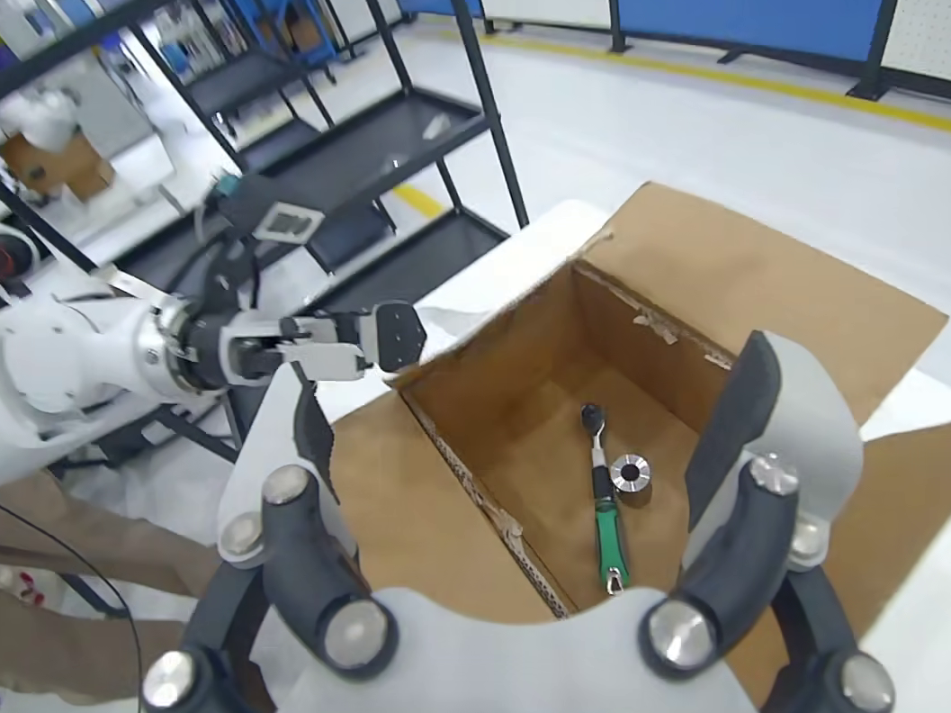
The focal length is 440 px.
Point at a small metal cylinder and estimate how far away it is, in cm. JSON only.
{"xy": [629, 472], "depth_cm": 45.1}
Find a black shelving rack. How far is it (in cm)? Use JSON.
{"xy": [341, 168], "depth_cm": 75.8}
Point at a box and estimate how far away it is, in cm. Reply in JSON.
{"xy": [641, 327], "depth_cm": 43.5}
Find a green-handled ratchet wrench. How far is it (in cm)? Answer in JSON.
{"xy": [609, 541], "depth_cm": 41.0}
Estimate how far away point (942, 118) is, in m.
1.625
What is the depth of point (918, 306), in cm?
30.9
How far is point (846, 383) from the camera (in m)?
0.307
